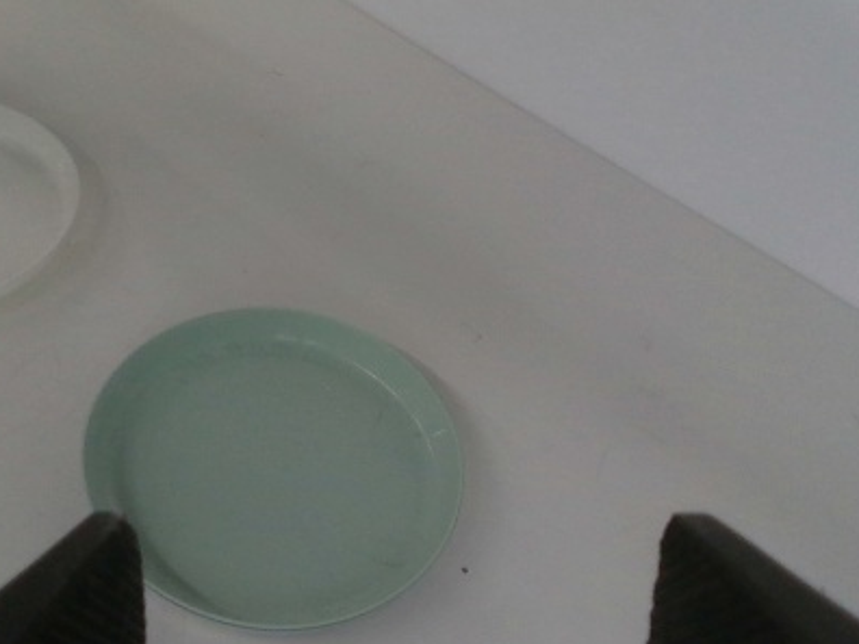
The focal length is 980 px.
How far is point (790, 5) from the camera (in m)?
0.569
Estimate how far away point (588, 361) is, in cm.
58.2
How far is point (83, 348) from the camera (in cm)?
54.2
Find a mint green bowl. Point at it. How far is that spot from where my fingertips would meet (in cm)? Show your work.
Where the fingertips would meet: pixel (408, 576), depth ≈ 11.9 cm
Mint green bowl: pixel (272, 465), depth ≈ 50.1 cm
Forward = object depth - fingertip depth = 50.1 - 11.9 = 38.2 cm
Right of the fingertips ≈ -4.9 cm
Down from the fingertips ≈ 4.5 cm
Distance = sqrt(forward^2 + right^2 + down^2) = sqrt(38.2^2 + (-4.9)^2 + 4.5^2) = 38.8 cm
